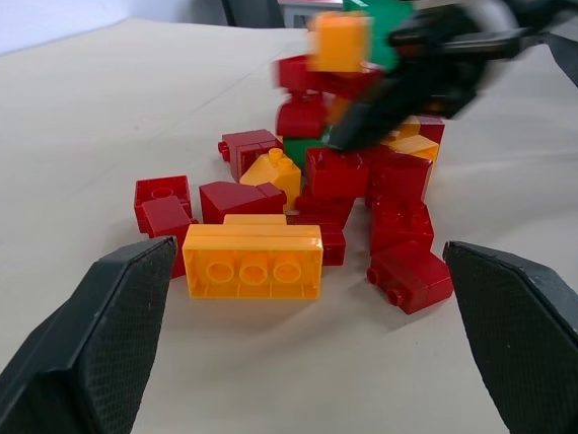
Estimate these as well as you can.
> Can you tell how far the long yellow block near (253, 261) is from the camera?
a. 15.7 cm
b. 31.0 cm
a
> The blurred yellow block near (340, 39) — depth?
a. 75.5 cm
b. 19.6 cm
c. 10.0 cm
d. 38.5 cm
b
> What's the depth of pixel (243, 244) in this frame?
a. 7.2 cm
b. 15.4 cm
b
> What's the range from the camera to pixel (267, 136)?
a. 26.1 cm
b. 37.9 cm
a
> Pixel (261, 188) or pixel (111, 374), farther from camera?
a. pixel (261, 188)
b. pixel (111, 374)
a
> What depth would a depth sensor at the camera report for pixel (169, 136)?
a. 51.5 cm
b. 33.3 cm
b
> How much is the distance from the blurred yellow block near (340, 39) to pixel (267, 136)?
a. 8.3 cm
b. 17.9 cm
a
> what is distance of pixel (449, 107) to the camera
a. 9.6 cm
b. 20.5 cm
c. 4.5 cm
b
